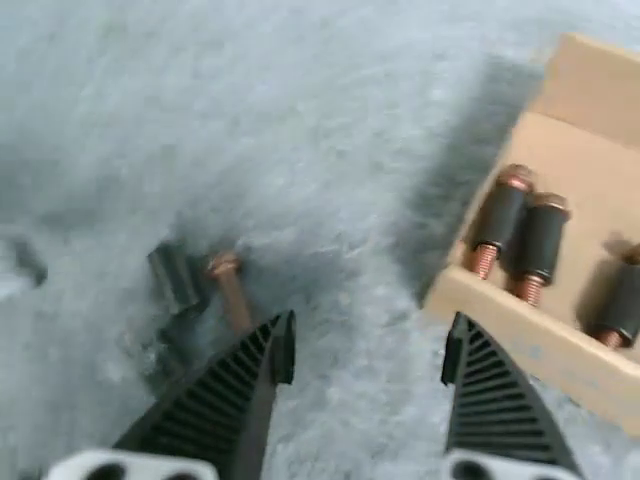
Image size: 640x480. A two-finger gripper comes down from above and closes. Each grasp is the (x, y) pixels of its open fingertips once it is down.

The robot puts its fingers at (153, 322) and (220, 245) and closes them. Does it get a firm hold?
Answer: No

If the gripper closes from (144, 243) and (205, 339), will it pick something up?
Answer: Yes

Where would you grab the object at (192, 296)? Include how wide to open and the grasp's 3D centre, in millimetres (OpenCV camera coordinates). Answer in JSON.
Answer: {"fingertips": [[177, 241], [200, 326]], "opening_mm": 47, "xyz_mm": [-69, 20, 215]}

